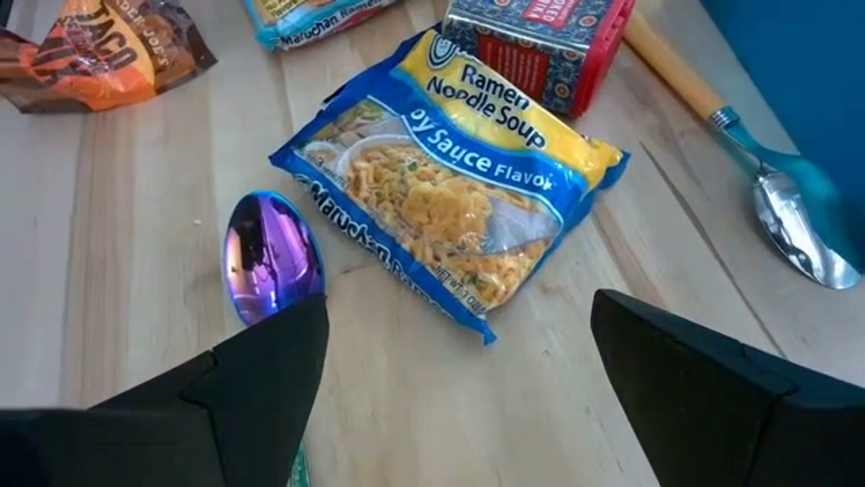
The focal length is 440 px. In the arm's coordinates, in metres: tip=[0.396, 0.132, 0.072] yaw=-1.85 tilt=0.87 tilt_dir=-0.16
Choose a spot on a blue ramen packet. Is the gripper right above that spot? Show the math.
Blue ramen packet: pixel (449, 175)
Going straight down, the gripper lands at: (483, 381)
Gap right in the picture: about -0.009 m
Gap up in the picture: about 0.079 m
Picture right, in the arm's axes = (cos(yaw), sin(yaw)) = (cos(-1.85), sin(-1.85)) = (-0.276, -0.961)
Picture up, in the arm's axes = (-sin(yaw), cos(yaw)) = (0.961, -0.276)
Move = gap right * picture right + gap up * picture up = -0.009 * (-0.276, -0.961) + 0.079 * (0.961, -0.276) = (0.078, -0.013) m
Target = tip + move = (0.396, 0.132) + (0.078, -0.013) = (0.474, 0.119) m
Distance to move = sqrt(0.078^2 + (-0.013)^2) = 0.079 m
Lined up (within 0.02 m)? 0.079 >= 0.02, so no
